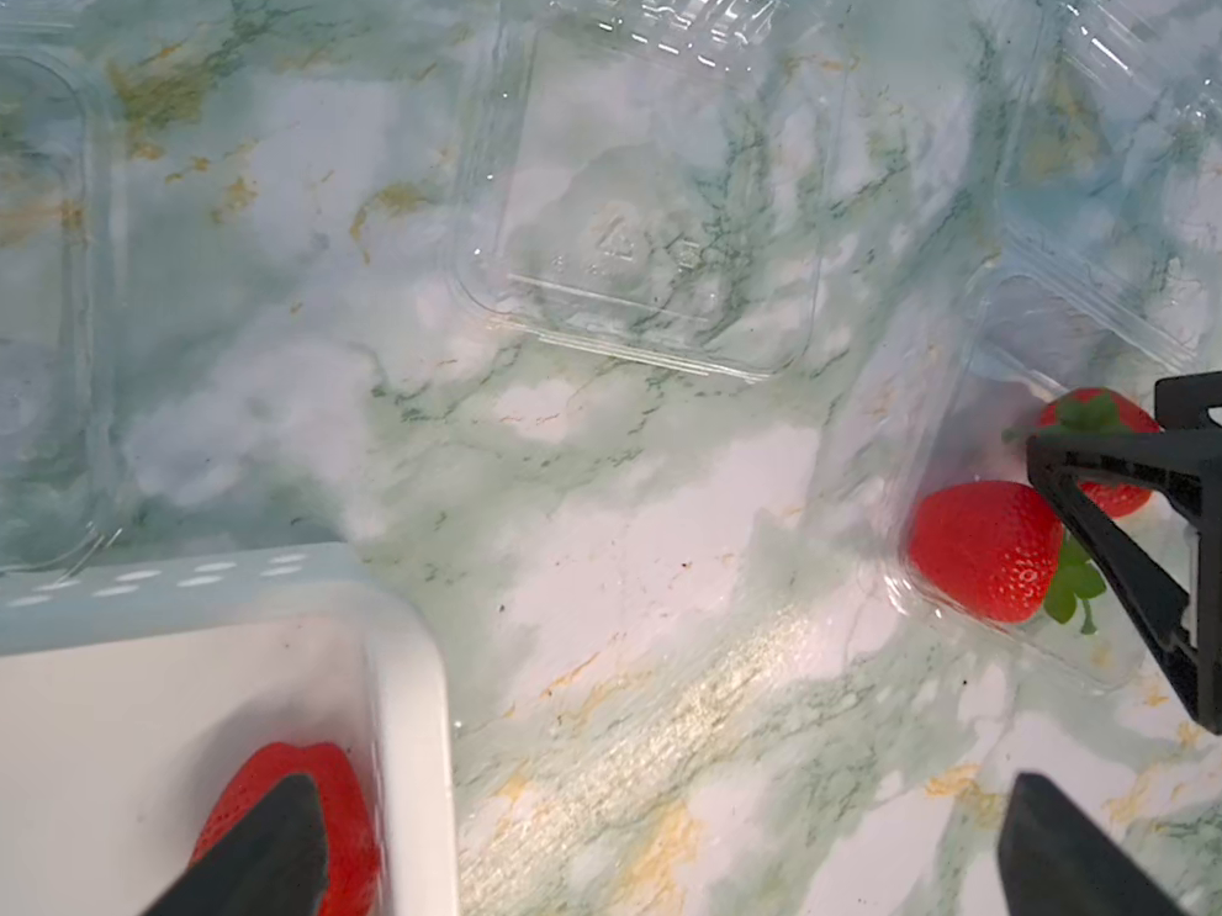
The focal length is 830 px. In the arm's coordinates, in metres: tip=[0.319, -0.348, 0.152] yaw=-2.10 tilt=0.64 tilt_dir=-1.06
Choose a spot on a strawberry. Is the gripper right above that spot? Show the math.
Strawberry: at (1088, 408)
Where the gripper would land: (468, 591)
Gap right in the image ~ 0.196 m
Gap up in the image ~ 0.045 m
Image right, in the arm's axes = (cos(yaw), sin(yaw)) = (cos(-2.10), sin(-2.10)) = (-0.505, -0.863)
Image up, in the arm's axes = (-sin(yaw), cos(yaw)) = (0.863, -0.505)
Move = gap right * image right + gap up * image up = 0.196 * (-0.505, -0.863) + 0.045 * (0.863, -0.505) = (-0.060, -0.192) m
New position = tip + move = (0.319, -0.348) + (-0.060, -0.192) = (0.259, -0.540) m
Length of the move = sqrt((-0.060)**2 + (-0.192)**2) = 0.201 m
Lined up (within 0.02 m)? 0.201 >= 0.02, so no
